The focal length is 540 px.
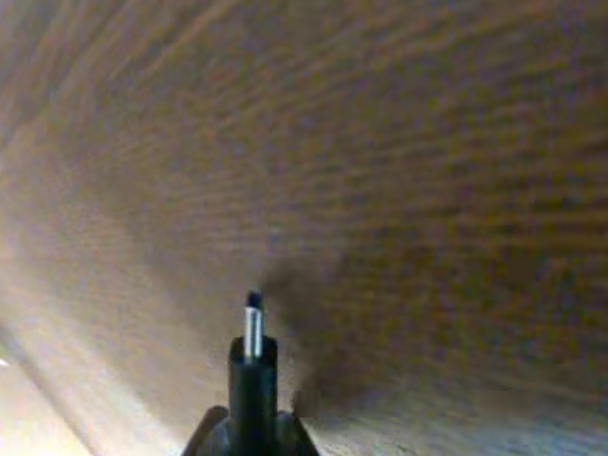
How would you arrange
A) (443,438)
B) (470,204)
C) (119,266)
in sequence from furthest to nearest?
1. (119,266)
2. (443,438)
3. (470,204)

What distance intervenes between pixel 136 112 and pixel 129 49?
1.1 cm

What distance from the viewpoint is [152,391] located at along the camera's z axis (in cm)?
19.1

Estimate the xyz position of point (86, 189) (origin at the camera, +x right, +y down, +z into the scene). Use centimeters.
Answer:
(-4.6, -0.8, 11.1)

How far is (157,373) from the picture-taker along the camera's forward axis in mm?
166

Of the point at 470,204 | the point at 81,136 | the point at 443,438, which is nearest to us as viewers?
the point at 470,204

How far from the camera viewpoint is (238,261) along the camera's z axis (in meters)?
0.08

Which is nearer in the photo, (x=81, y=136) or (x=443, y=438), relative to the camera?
(x=443, y=438)

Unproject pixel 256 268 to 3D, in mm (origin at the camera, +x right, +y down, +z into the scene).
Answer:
(-7, 6, 79)

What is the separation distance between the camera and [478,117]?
0.04 meters

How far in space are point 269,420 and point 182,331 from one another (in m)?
0.05

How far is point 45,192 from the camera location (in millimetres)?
134

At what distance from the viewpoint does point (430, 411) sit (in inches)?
2.77

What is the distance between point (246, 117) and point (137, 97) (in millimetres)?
22

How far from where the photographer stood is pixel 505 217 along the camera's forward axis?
0.148 ft

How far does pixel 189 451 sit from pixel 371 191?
4.6 cm

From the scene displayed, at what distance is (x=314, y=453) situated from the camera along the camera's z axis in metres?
0.07

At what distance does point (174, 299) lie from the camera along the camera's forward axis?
11.4cm

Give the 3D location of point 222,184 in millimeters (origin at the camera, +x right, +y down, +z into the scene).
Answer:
(-11, -6, 72)

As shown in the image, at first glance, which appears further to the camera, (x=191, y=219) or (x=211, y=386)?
(x=211, y=386)

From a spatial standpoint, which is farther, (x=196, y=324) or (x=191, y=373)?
(x=191, y=373)

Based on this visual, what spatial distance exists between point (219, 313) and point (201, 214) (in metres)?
0.03

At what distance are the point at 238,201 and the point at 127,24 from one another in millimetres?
26
